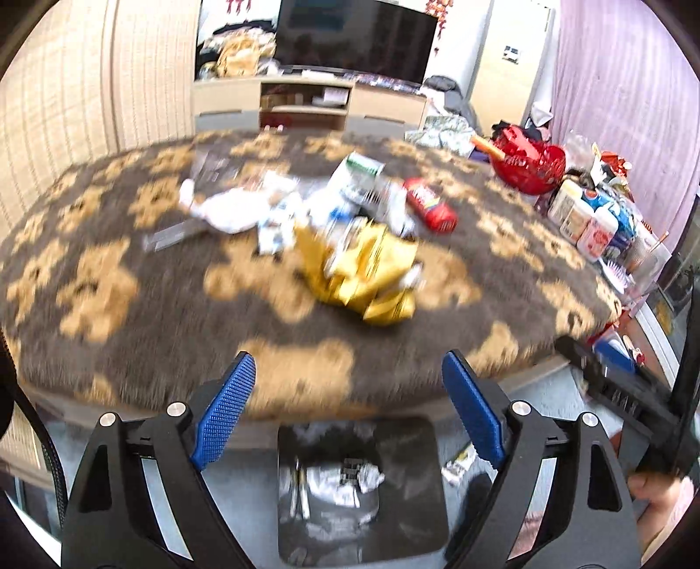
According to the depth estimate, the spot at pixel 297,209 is 24.6 cm from the camera.
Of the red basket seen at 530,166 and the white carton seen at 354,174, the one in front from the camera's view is the white carton.
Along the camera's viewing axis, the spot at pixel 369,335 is 19.1 cm out.
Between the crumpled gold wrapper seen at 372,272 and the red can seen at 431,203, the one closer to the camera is the crumpled gold wrapper.
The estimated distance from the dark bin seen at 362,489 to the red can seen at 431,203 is 45.4 cm.
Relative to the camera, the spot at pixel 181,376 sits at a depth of 14.3 cm.
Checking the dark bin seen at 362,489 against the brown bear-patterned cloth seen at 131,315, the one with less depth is the brown bear-patterned cloth.
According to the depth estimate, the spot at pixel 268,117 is 132.5 cm from the camera.
